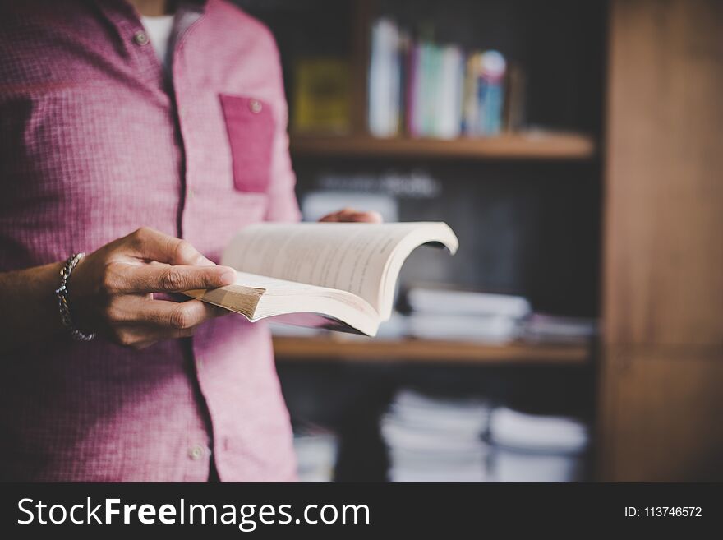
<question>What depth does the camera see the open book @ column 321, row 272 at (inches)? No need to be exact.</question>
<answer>30 in.</answer>
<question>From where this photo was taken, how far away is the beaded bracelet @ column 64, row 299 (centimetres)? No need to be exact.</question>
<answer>78 cm.</answer>
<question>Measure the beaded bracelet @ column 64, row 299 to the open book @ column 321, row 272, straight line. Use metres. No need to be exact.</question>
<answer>0.23 m.</answer>
